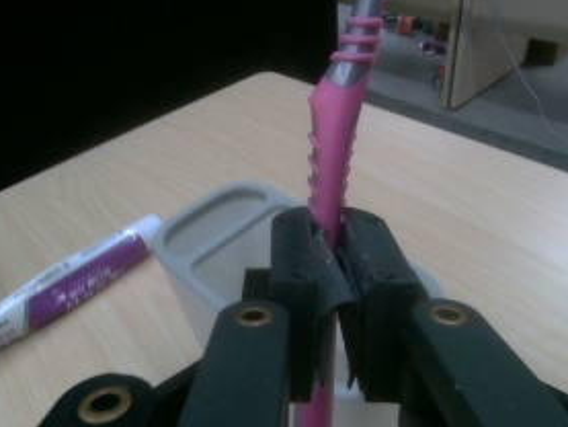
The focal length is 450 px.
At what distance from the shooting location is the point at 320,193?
9.2 centimetres

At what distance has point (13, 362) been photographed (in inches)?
13.02

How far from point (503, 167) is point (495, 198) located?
0.169 feet

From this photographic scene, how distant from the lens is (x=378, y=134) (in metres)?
0.512

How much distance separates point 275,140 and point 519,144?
1.320 meters

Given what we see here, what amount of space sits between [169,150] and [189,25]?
0.542 m

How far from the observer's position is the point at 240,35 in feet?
3.554

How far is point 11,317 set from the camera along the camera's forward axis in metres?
0.329

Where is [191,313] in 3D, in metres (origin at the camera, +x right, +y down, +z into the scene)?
(-0.052, 0.056, 0.249)

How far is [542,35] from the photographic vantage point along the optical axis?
1.428 m

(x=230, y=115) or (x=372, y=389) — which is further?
(x=230, y=115)

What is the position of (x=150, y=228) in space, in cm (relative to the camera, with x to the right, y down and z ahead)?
(-12.0, 1.4, 40.1)

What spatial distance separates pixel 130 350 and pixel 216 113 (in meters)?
0.355

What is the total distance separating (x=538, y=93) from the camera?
1.798m

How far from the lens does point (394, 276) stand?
0.248 feet

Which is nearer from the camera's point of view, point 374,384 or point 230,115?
point 374,384

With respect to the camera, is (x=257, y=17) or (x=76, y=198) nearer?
(x=76, y=198)

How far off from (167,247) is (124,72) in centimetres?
75.5

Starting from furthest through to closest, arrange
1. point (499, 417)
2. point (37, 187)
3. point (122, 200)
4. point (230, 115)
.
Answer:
point (230, 115)
point (37, 187)
point (122, 200)
point (499, 417)

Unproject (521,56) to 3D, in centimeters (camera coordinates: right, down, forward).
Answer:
(104.3, -68.9, 194.9)

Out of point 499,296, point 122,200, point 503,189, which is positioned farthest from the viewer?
point 122,200

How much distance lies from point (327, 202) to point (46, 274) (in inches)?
13.05

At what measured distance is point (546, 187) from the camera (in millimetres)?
410
